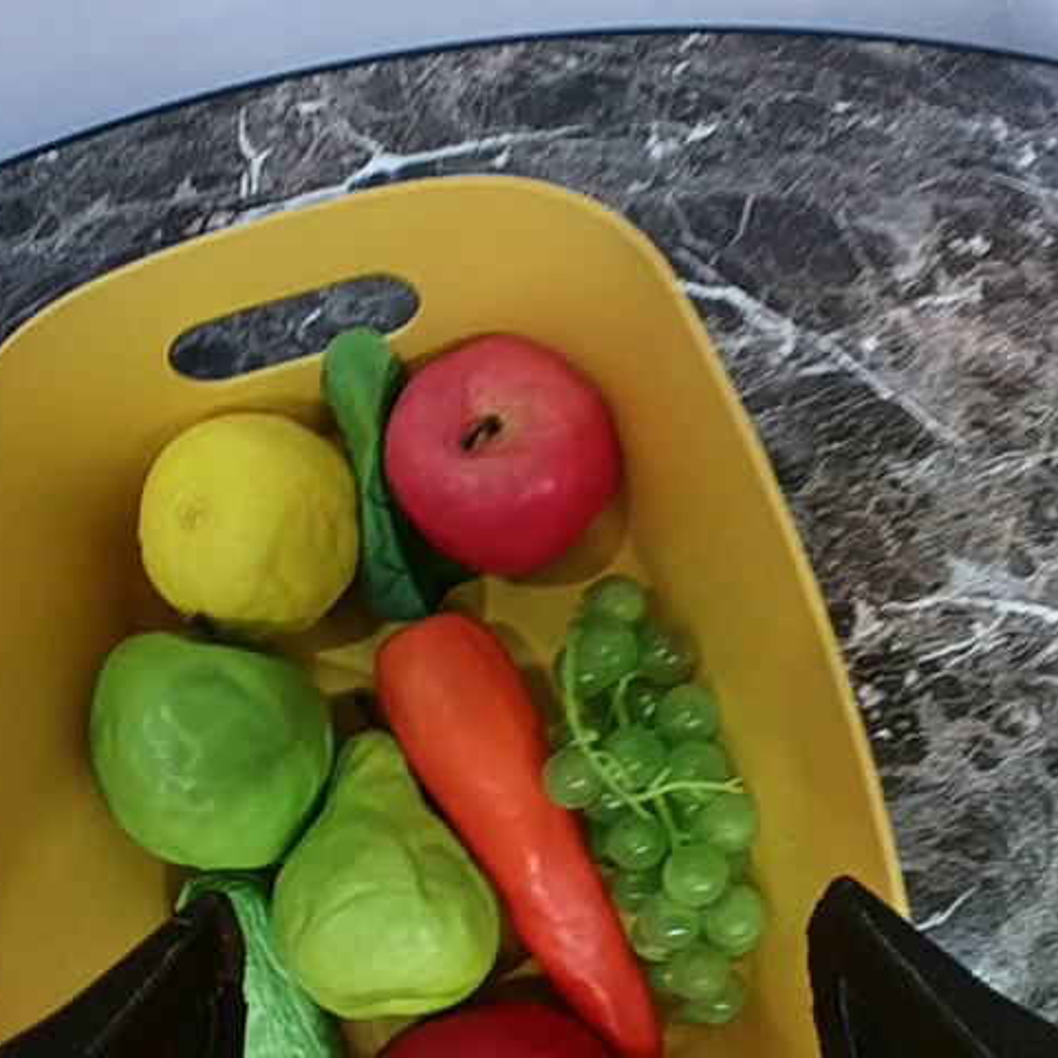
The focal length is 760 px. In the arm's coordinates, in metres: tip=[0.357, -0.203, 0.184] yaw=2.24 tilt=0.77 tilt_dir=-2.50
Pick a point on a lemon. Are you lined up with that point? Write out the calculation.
Lemon: pixel (250, 519)
Going straight down, the gripper lands at: (516, 859)
Offset right in the picture ≈ -0.077 m
Offset up in the picture ≈ 0.095 m
Picture right, in the arm's axes = (cos(yaw), sin(yaw)) = (cos(2.24), sin(2.24)) = (-0.620, 0.784)
Picture up, in the arm's axes = (-sin(yaw), cos(yaw)) = (-0.784, -0.620)
Move = offset right · picture right + offset up · picture up = -0.077 · (-0.620, 0.784) + 0.095 · (-0.784, -0.620) = (-0.027, -0.119) m
New position = tip + move = (0.357, -0.203) + (-0.027, -0.119) = (0.330, -0.322) m
Length of the move = √((-0.027)² + (-0.119)²) = 0.122 m
Lined up (within 0.02 m)? 0.122 ≥ 0.02, so no
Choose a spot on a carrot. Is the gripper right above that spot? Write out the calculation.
Carrot: pixel (455, 699)
Going straight down, the gripper lands at: (516, 859)
Offset right in the picture ≈ -0.018 m
Offset up in the picture ≈ 0.048 m
Picture right, in the arm's axes = (cos(yaw), sin(yaw)) = (cos(2.24), sin(2.24)) = (-0.620, 0.784)
Picture up, in the arm's axes = (-sin(yaw), cos(yaw)) = (-0.784, -0.620)
Move = offset right · picture right + offset up · picture up = -0.018 · (-0.620, 0.784) + 0.048 · (-0.784, -0.620) = (-0.026, -0.044) m
New position = tip + move = (0.357, -0.203) + (-0.026, -0.044) = (0.331, -0.247) m
Length of the move = √((-0.026)² + (-0.044)²) = 0.051 m
Lined up (within 0.02 m)? 0.051 ≥ 0.02, so no
